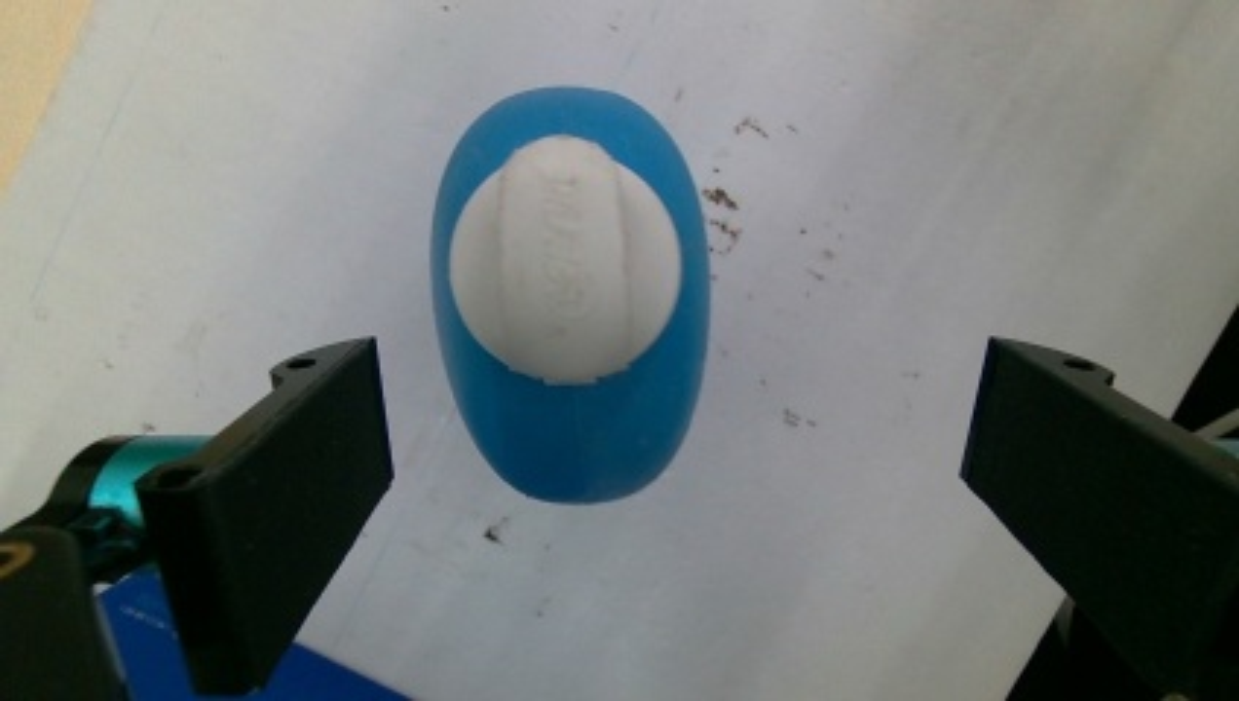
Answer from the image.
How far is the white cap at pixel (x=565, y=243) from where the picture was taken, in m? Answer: 0.08 m
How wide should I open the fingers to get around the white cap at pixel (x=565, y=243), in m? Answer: 0.03 m
